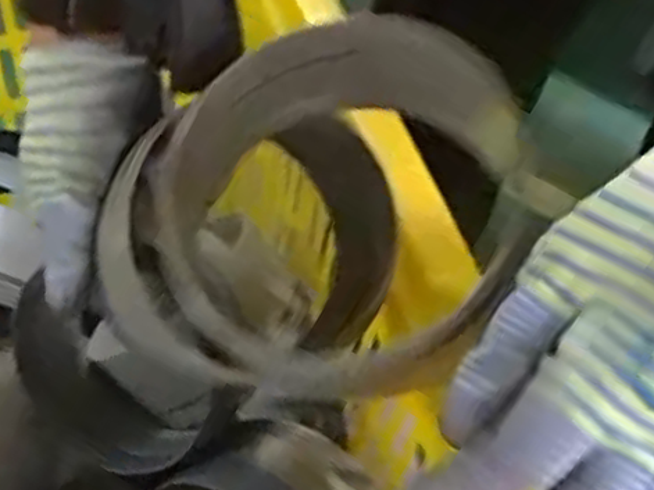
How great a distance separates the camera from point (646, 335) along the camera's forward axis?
26.5cm

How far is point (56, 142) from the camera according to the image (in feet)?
1.247

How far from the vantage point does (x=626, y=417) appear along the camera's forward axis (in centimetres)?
26.6

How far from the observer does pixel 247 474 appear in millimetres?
450

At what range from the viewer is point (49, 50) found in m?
0.376

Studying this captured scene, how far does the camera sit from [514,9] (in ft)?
1.801

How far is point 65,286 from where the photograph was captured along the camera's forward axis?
391mm

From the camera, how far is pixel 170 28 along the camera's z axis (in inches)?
14.24

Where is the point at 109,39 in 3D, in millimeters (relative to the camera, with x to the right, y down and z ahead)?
(-95, -87, 370)

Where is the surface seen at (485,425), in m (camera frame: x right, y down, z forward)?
(0.048, 0.058, 0.281)

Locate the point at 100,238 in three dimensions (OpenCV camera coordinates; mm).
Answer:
(-106, -3, 390)

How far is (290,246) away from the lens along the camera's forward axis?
558 mm
